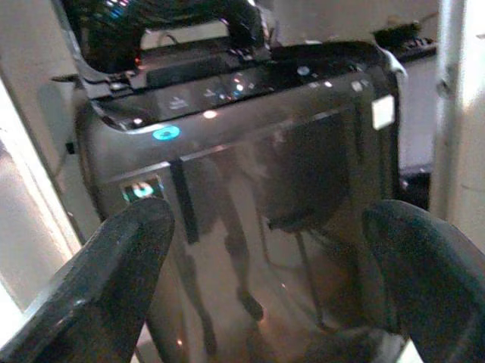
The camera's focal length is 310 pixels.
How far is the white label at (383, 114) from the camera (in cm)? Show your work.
Physical size: about 5.0 cm
Opposite edges: (383, 97), (383, 127)
Size in pixels = 127 - 97 = 30 px
Distance = focal length * physical size / size in pixels = 310 * 5.0 / 30 = 51.7 cm
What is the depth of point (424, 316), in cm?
7.2
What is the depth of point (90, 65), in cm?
54.0
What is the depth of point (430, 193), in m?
0.62
